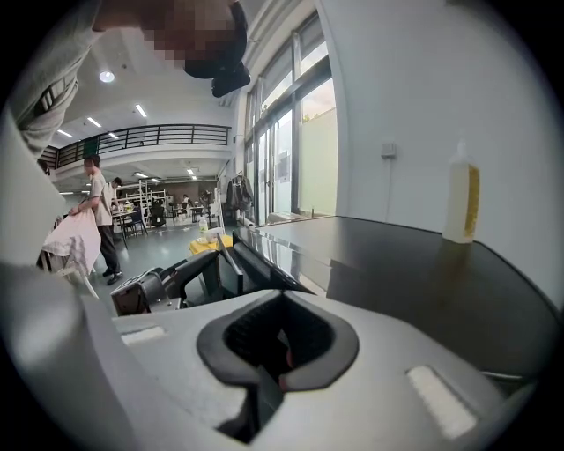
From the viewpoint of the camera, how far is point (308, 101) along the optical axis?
57.07 inches

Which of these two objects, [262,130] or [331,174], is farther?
[262,130]

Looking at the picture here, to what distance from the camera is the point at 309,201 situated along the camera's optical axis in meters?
1.742

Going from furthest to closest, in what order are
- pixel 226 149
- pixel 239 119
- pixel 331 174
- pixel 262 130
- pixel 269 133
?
1. pixel 226 149
2. pixel 239 119
3. pixel 262 130
4. pixel 269 133
5. pixel 331 174

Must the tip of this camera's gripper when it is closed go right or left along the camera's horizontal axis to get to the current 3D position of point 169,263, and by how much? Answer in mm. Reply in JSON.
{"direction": "left", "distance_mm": 1921}

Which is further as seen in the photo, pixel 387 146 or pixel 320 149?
pixel 320 149

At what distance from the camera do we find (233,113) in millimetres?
4016

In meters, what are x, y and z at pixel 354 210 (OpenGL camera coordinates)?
(0.496, 0.091, -0.860)

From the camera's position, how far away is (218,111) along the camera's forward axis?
3.949 metres

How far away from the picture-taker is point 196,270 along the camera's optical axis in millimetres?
177

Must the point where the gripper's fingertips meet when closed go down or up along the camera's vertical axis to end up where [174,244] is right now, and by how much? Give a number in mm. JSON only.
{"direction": "down", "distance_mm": 426}

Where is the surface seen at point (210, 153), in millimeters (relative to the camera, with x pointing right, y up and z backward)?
(-2609, 2515, -4097)

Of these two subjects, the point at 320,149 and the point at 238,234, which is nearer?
the point at 238,234

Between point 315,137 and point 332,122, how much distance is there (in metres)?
0.290

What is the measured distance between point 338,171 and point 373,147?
289 mm

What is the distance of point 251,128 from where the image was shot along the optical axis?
126.28 inches

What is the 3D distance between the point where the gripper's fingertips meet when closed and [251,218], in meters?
3.826

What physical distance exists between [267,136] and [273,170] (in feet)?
2.628

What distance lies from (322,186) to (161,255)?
3107 mm

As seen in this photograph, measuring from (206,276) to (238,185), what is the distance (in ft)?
8.515

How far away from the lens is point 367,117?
0.644 metres

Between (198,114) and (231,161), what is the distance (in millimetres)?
2325

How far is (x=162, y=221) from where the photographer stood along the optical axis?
400.2 cm

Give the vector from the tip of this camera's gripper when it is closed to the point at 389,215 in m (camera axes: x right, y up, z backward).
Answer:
(0.626, 0.104, -0.554)

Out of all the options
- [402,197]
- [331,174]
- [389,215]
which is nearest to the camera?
[402,197]

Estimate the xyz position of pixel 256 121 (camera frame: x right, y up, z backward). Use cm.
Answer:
(-65.1, 254.7, -278.7)

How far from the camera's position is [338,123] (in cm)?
81.9
